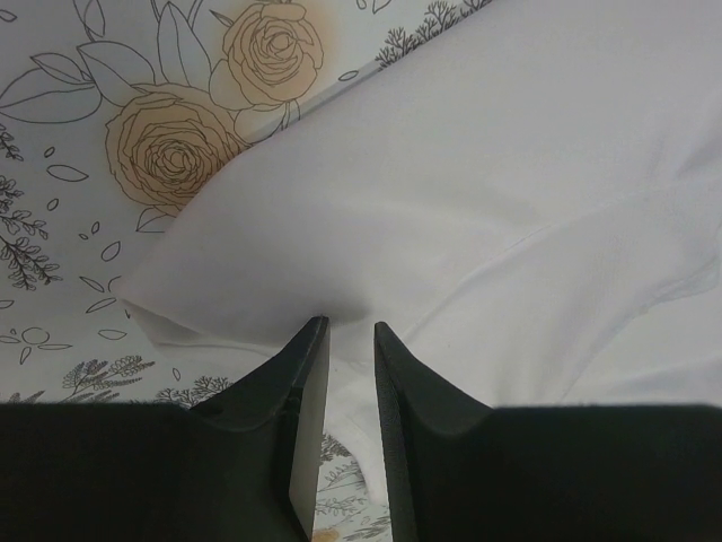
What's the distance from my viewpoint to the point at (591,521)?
Maybe 2.9 cm.
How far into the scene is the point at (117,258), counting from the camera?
The depth is 14.4 cm.
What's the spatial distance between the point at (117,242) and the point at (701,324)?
About 32.3 cm, straight-line.
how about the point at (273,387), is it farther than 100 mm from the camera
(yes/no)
No.
